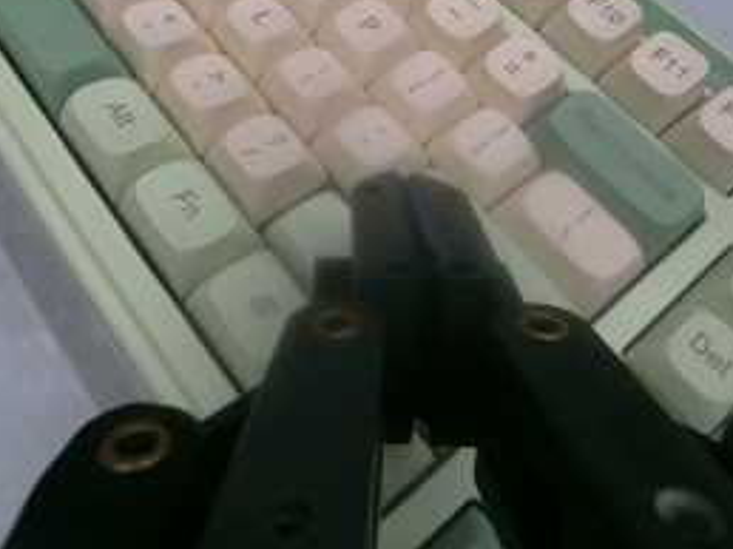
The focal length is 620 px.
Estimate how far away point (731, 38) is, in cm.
20.7
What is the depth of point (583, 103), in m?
0.128
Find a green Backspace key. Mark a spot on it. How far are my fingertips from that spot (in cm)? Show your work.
Where the fingertips would meet: at (399, 246), depth ≈ 11.2 cm
Green Backspace key: at (620, 172), depth ≈ 12.1 cm
Ahead = object depth − fingertip depth = 12.1 − 11.2 = 0.9 cm
Right of the fingertips ≈ 4.4 cm
Down from the fingertips ≈ -1.4 cm
Distance = √(ahead² + right² + down²) = √(0.9² + 4.4² + (-1.4)²) = 4.7 cm
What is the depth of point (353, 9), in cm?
13.7
